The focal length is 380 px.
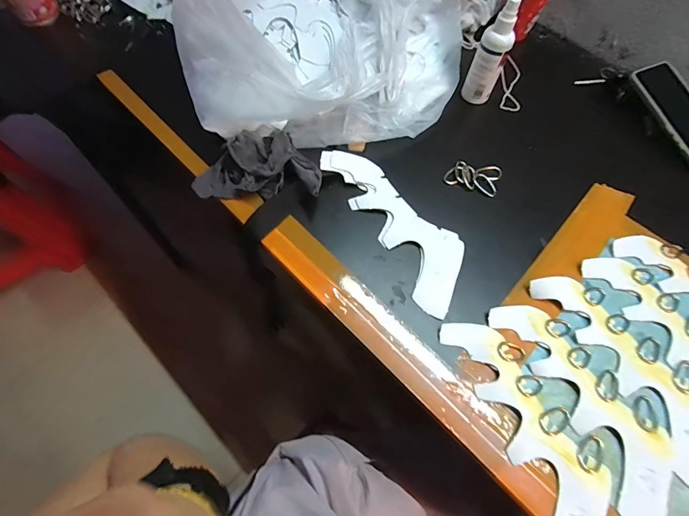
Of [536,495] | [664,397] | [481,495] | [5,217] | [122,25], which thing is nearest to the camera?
[536,495]

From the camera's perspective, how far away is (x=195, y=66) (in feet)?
1.502

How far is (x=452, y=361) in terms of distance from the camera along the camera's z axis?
0.367 meters

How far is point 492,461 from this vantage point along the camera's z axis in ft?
1.078

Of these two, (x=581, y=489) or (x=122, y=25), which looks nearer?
(x=581, y=489)

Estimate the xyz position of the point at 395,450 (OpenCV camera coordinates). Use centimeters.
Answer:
(11.3, 42.6, 83.0)

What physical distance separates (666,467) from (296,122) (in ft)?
1.705

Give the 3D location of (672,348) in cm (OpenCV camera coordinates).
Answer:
(33.3, 9.2, 38.1)

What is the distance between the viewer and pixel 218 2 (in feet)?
1.187

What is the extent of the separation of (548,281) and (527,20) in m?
0.419

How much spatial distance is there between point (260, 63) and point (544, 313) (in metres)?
0.393

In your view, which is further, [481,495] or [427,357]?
[481,495]

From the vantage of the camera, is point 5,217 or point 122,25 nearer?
point 122,25

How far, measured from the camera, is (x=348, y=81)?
44.7 centimetres

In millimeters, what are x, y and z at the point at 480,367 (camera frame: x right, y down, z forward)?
(132, 106, 363)

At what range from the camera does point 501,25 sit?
17.56 inches

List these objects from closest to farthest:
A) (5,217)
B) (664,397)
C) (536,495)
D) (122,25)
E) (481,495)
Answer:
(536,495) < (664,397) < (481,495) < (122,25) < (5,217)

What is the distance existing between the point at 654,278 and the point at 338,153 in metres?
0.381

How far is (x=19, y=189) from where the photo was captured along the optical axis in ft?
3.383

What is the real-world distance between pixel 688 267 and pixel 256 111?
1.714 feet

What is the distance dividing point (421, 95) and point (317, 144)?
0.551ft

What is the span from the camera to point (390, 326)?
0.381 metres

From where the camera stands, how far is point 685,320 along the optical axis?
1.291 ft
